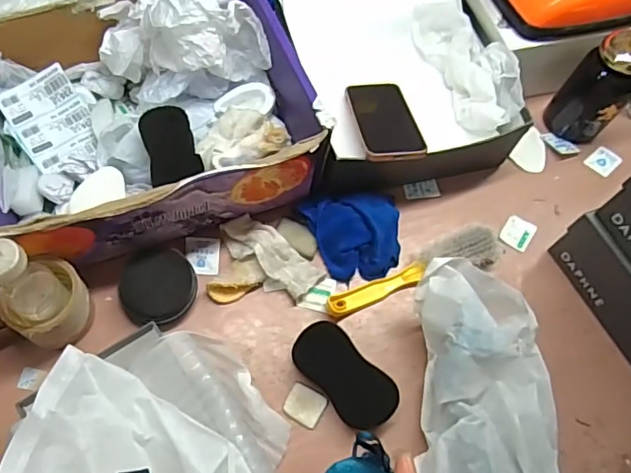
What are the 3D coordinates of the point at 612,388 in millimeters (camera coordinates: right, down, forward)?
(329, 173, 667)

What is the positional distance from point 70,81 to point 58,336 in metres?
0.361

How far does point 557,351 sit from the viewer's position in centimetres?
68.1

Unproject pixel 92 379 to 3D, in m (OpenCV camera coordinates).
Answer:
(-0.215, 0.137, 0.489)

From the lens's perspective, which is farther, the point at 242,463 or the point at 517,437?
the point at 517,437

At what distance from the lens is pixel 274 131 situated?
646mm

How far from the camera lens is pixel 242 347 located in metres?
0.633

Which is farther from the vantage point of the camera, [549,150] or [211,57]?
[549,150]

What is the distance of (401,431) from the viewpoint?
1.990 ft

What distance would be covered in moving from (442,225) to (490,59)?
8.79 inches

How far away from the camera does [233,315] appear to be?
0.651 m

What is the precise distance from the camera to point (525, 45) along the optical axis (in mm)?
742

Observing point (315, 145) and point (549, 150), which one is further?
point (549, 150)

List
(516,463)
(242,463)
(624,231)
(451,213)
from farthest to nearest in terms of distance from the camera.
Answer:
(451,213), (624,231), (516,463), (242,463)

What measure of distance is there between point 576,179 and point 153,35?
593mm

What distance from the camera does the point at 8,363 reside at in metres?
0.581

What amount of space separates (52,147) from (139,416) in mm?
403

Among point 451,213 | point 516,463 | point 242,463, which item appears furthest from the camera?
point 451,213

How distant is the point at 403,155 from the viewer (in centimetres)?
65.8

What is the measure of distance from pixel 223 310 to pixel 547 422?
1.196 ft

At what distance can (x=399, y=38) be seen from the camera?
0.768 metres

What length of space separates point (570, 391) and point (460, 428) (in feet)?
0.567

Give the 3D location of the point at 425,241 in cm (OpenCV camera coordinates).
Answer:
(13.5, 0.7, 71.6)
